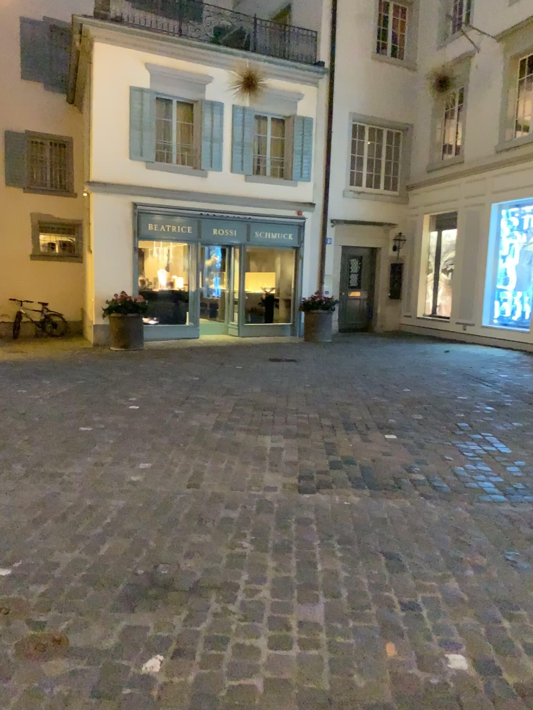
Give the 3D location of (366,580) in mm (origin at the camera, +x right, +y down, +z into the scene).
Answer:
(435, 1001, 2537)

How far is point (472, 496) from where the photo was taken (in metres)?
3.59

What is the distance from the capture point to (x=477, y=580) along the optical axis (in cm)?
256

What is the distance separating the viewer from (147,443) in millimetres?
4547

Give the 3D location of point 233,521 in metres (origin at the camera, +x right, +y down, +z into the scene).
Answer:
(-0.17, 0.93, 3.14)

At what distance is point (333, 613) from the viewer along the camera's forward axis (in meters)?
2.26

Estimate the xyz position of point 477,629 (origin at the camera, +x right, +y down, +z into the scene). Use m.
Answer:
(0.78, 1.04, 2.18)

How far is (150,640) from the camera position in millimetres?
2068

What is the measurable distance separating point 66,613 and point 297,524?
129cm

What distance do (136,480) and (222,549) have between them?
1139 millimetres

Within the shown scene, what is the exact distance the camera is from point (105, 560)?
105 inches

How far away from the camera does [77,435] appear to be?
4715mm

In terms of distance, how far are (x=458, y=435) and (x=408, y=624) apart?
2920 millimetres

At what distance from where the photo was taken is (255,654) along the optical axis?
1.99 m

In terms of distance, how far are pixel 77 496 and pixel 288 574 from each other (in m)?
1.49

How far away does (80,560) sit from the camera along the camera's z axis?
2652 millimetres
